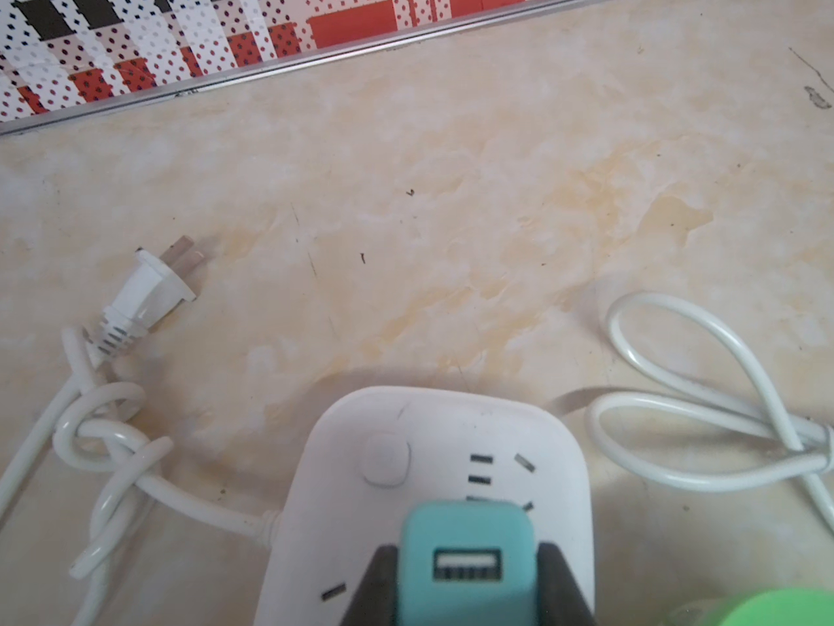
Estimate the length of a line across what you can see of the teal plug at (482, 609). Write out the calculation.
Real span ~ 2.5 cm
Edge pixels: (396, 609), (538, 609)
Span in the image = 538 - 396 = 142 px
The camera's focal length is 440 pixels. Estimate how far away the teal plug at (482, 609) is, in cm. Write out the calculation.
Distance = focal length * real span / span in the image = 440 * 2.5 / 142 = 7.7 cm
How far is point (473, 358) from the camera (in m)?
0.197
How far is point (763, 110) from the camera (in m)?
0.276
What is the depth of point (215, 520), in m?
0.166
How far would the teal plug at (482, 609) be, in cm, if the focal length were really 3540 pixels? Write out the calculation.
Distance = focal length * real span / span in the image = 3540 * 2.5 / 142 = 62.3 cm
